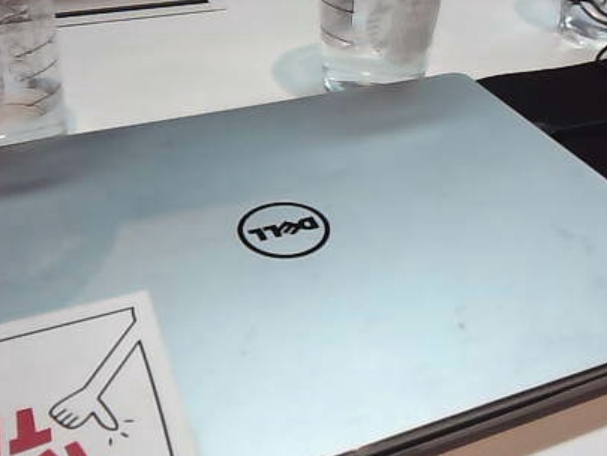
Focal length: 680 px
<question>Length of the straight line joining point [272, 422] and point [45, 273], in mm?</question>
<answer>116 millimetres</answer>
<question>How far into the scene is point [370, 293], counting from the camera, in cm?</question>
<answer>27 centimetres</answer>
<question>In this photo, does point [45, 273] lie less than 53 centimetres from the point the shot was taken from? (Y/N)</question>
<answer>Y</answer>
